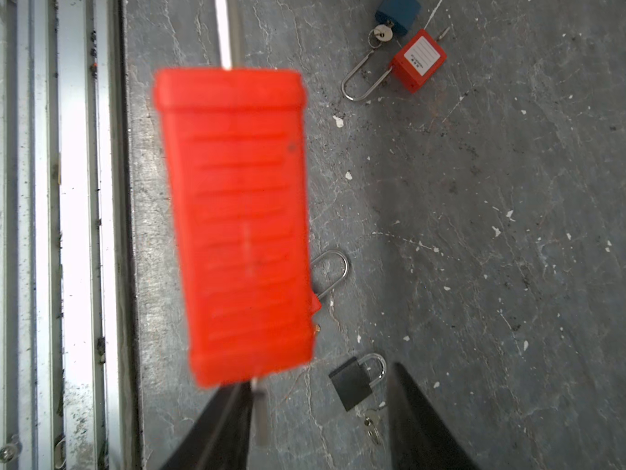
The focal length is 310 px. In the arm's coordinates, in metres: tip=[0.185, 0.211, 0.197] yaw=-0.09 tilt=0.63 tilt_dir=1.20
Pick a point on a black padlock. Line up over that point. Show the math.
Black padlock: at (354, 382)
Going straight down, the gripper lands at: (276, 290)
Error right in the picture ≈ 0.069 m
Error up in the picture ≈ -0.075 m
Picture right, in the arm's axes = (cos(yaw), sin(yaw)) = (cos(-0.09), sin(-0.09)) = (0.996, -0.090)
Picture up, in the arm's axes = (-sin(yaw), cos(yaw)) = (0.090, 0.996)
Move = error right · picture right + error up · picture up = 0.069 · (0.996, -0.090) + (-0.075) · (0.090, 0.996) = (0.062, -0.081) m
New position = tip + move = (0.185, 0.211) + (0.062, -0.081) = (0.247, 0.130) m
Distance to move = √(0.062² + (-0.081)²) = 0.102 m
Lined up to begin with (within 0.02 m)? 0.102 ≥ 0.02, so no
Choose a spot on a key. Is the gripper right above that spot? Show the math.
Key: at (261, 415)
Going straight down, the gripper lands at: (276, 290)
Error right in the picture ≈ -0.017 m
Error up in the picture ≈ 0.000 m
Picture right, in the arm's axes = (cos(yaw), sin(yaw)) = (cos(-0.09), sin(-0.09)) = (0.996, -0.090)
Picture up, in the arm's axes = (-sin(yaw), cos(yaw)) = (0.090, 0.996)
Move = error right · picture right + error up · picture up = -0.017 · (0.996, -0.090) + 0.000 · (0.090, 0.996) = (-0.017, 0.002) m
New position = tip + move = (0.185, 0.211) + (-0.017, 0.002) = (0.168, 0.213) m
Distance to move = √((-0.017)² + 0.002²) = 0.017 m
Lined up (within 0.02 m)? 0.017 < 0.02, so yes
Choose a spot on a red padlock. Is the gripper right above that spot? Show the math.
Red padlock: at (238, 220)
Going straight down, the gripper lands at: (276, 290)
Error right in the picture ≈ -0.023 m
Error up in the picture ≈ 0.041 m
Picture right, in the arm's axes = (cos(yaw), sin(yaw)) = (cos(-0.09), sin(-0.09)) = (0.996, -0.090)
Picture up, in the arm's axes = (-sin(yaw), cos(yaw)) = (0.090, 0.996)
Move = error right · picture right + error up · picture up = -0.023 · (0.996, -0.090) + 0.041 · (0.090, 0.996) = (-0.019, 0.043) m
New position = tip + move = (0.185, 0.211) + (-0.019, 0.043) = (0.166, 0.254) m
Distance to move = √((-0.019)² + 0.043²) = 0.047 m
Lined up (within 0.02 m)? 0.047 ≥ 0.02, so no
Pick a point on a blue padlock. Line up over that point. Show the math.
Blue padlock: at (398, 9)
Going straight down, the gripper lands at: (276, 290)
Error right in the picture ≈ 0.120 m
Error up in the picture ≈ 0.263 m
Picture right, in the arm's axes = (cos(yaw), sin(yaw)) = (cos(-0.09), sin(-0.09)) = (0.996, -0.090)
Picture up, in the arm's axes = (-sin(yaw), cos(yaw)) = (0.090, 0.996)
Move = error right · picture right + error up · picture up = 0.120 · (0.996, -0.090) + 0.263 · (0.090, 0.996) = (0.143, 0.251) m
New position = tip + move = (0.185, 0.211) + (0.143, 0.251) = (0.328, 0.462) m
Distance to move = √(0.143² + 0.251²) = 0.289 m
Lined up to begin with (within 0.02 m)? 0.289 ≥ 0.02, so no
